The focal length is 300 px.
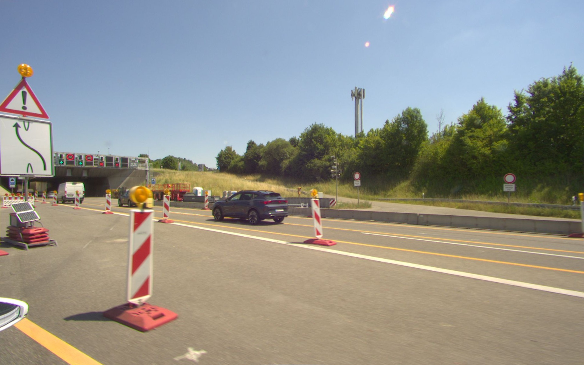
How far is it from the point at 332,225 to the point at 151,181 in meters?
65.6

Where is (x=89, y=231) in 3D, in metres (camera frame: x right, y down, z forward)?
(-7.40, 1.51, 10.87)

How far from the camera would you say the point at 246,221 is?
14919 millimetres

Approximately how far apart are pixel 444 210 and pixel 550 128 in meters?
12.2

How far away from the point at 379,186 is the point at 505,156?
16.1 metres

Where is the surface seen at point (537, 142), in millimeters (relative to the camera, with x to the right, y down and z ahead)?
(24104, -4299, 29298)

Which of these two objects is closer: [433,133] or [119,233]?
[119,233]

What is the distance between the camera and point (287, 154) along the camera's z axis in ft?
229

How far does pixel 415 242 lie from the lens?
29.3ft

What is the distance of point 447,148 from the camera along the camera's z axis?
37439 millimetres

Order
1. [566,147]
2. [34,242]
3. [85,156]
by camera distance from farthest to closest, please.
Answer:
[85,156] > [566,147] > [34,242]

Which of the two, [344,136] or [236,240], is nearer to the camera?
[236,240]

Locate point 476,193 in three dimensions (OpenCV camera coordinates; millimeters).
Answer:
(18929, 540, 30679)

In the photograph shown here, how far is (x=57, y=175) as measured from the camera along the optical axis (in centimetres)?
907

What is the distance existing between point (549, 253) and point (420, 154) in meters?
36.4

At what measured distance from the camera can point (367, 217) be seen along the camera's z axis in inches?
642

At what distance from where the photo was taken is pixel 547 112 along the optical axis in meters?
27.8

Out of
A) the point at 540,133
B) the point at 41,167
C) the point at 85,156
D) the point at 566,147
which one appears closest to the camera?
the point at 41,167

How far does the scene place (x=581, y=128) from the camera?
26.0 meters

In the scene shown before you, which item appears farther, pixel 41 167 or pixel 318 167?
pixel 318 167

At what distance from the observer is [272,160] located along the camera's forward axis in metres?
71.0

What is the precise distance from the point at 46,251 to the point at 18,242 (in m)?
1.45

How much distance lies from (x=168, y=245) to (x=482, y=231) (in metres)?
11.9
